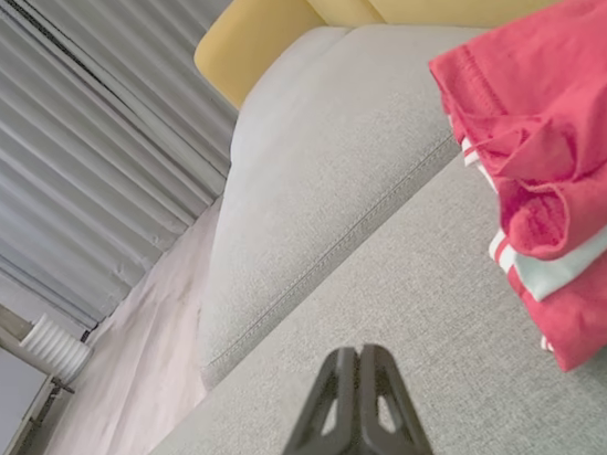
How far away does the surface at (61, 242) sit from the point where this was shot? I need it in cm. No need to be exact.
386 cm
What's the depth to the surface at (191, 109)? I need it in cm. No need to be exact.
364 cm
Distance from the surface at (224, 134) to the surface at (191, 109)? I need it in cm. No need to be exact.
24 cm
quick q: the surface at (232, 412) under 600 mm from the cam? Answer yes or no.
yes
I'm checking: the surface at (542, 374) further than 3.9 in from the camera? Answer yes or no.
yes
